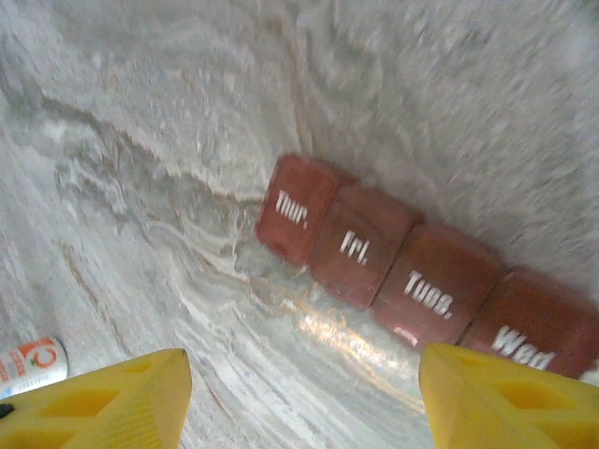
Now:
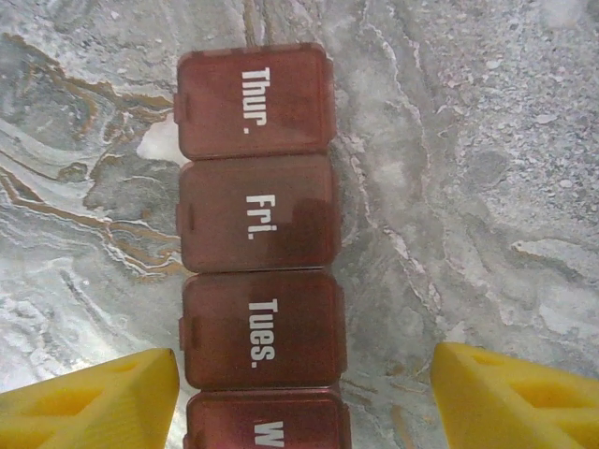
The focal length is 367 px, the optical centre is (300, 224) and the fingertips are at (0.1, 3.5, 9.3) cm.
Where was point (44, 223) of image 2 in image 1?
[219, 280]
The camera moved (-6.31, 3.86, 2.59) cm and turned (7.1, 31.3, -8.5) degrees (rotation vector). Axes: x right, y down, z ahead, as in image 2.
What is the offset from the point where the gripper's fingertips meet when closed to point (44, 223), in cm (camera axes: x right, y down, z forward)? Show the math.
Same point in image 1: (219, 280)
Lens distortion: small
Corrected for the turn = (219, 280) rotated by (-7.1, -31.3, 8.5) degrees = (-75, 322)
Disparity in x = -75 - 44 = -119 px
Pixels from centre = -75 - 300 = -375 px
Depth = (focal length * move right - pixels from centre * move ahead) / disparity = (367 * (-6.31) - (-375) * 2.59) / (-119) = (-2315.77 - (-971.25)) / (-119) = -1344.52 / (-119) = 11.3 cm
Right of the camera = (x - centre x) * depth / focal length = (44 - 300) * 11.3 / 367 = -7.9 cm
Down from the camera = (y - centre y) * depth / focal length = (223 - 224) * 11.3 / 367 = 0.0 cm
From the fingertips = (right, down, depth) - fingertips = (-7.9, 0.0, 11.3) - (0.1, 3.5, 9.3) = (-8.0, -3.5, 2.0) cm
Between the fingers? no
